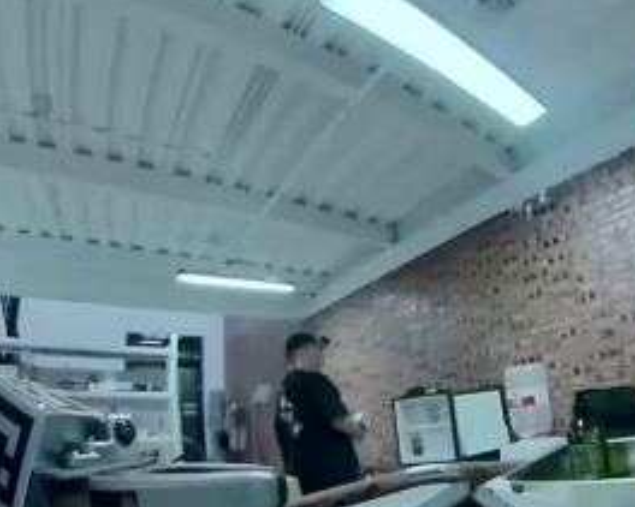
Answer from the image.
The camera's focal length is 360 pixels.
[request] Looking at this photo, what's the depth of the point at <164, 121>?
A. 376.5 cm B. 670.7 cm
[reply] A
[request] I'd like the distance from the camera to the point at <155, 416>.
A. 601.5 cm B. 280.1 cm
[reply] A
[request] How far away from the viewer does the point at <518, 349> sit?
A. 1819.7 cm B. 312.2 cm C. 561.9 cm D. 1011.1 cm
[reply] B
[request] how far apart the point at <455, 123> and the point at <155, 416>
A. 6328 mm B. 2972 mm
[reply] A
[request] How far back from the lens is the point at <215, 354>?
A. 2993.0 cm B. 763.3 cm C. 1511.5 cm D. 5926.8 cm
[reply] B
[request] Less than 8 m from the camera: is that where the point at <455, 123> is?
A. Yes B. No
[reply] A
